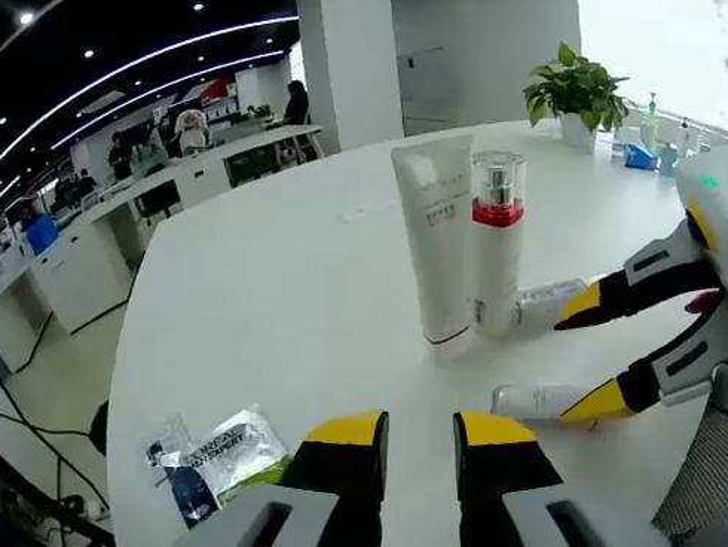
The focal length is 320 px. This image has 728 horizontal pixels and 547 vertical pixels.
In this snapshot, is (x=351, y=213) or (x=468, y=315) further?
(x=351, y=213)

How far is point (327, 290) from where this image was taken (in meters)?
0.392

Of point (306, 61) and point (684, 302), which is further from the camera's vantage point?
point (306, 61)

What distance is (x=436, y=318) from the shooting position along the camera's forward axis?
233 mm

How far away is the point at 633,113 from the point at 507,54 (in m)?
1.809

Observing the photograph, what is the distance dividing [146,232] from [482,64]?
145.76 inches

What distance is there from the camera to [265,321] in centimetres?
36.2

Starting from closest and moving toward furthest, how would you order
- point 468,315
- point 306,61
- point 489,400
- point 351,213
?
point 489,400 < point 468,315 < point 351,213 < point 306,61

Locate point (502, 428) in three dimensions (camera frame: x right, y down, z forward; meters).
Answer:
(0.041, 0.049, 0.081)

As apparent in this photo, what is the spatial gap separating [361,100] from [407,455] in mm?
2804

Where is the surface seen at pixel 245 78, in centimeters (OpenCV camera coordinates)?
(-242.3, -364.8, 486.3)

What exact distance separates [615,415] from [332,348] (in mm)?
253

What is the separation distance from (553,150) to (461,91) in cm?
227.4

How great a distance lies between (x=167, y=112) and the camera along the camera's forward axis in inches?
132.17

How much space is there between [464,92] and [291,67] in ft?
13.249

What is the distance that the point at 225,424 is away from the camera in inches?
9.68

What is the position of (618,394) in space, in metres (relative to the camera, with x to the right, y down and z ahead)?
(0.137, 0.070, 0.121)

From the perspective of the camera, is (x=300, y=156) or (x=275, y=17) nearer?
(x=300, y=156)

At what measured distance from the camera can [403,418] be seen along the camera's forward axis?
228 mm

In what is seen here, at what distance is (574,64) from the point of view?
729 millimetres

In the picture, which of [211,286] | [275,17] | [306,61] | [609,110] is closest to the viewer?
[211,286]

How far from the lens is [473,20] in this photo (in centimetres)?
204.9

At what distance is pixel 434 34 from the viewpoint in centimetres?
247.3
